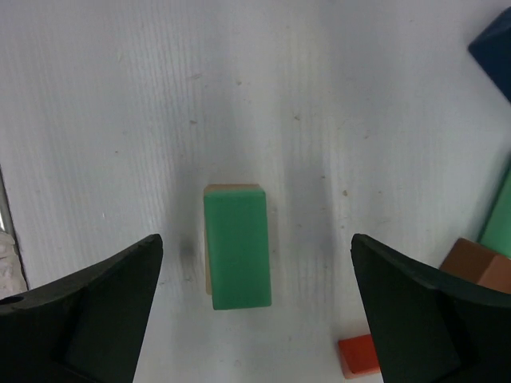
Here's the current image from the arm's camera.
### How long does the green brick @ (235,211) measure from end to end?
~5.9cm

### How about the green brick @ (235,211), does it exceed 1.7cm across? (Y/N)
Y

